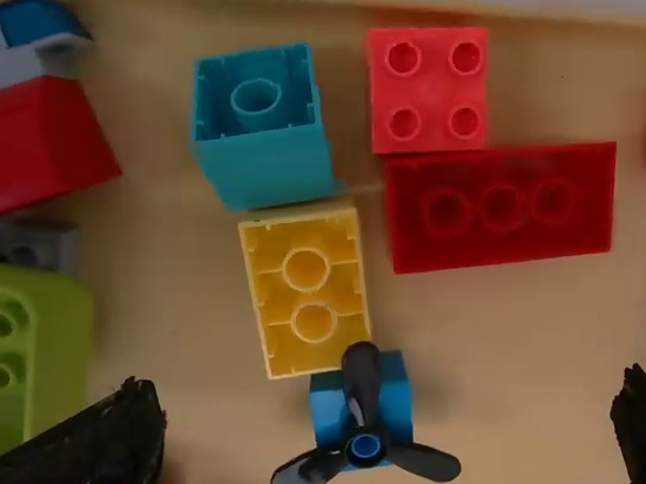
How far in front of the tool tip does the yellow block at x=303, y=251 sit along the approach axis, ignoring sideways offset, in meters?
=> 0.049 meters
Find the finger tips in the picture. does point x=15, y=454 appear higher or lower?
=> lower
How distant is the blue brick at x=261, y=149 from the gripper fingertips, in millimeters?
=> 68 millimeters
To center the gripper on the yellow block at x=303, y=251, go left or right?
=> left
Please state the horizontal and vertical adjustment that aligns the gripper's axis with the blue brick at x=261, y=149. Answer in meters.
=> 0.030 meters to the left, 0.042 meters up
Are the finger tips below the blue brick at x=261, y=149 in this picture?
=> yes
